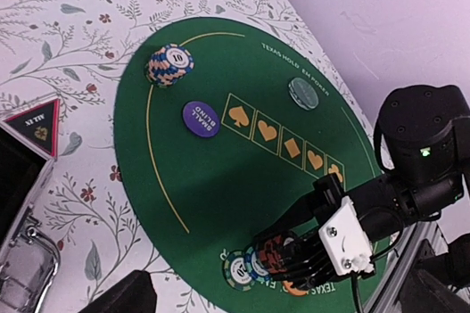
What depth would a depth sensor at the camera report for the purple disc seen at (201, 119)?
(1) 33.5 centimeters
(2) 18.0 centimeters
(3) 9.6 centimeters
(4) 5.2 centimeters
Answer:
(1) 33.5 centimeters
Lateral shift needed to align the end effector with the purple disc seen at (201, 119)?
(1) left 8.8 centimeters
(2) right 8.8 centimeters
Answer:
(1) left 8.8 centimeters
